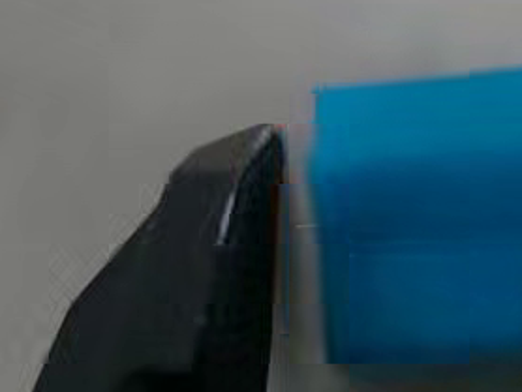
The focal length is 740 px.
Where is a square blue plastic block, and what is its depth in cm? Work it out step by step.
Position in the image: (459, 211)
Opposite edges: (451, 75), (474, 359)
Apparent size = sqrt((474 - 451)**2 + (359 - 75)**2) = 285 px
Real size ~ 3.3 cm
Depth = focal length * real size / apparent size = 740 * 3.3 / 285 = 8.6 cm
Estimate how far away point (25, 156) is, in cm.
11.2
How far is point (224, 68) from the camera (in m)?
0.115
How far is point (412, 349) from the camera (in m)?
0.078
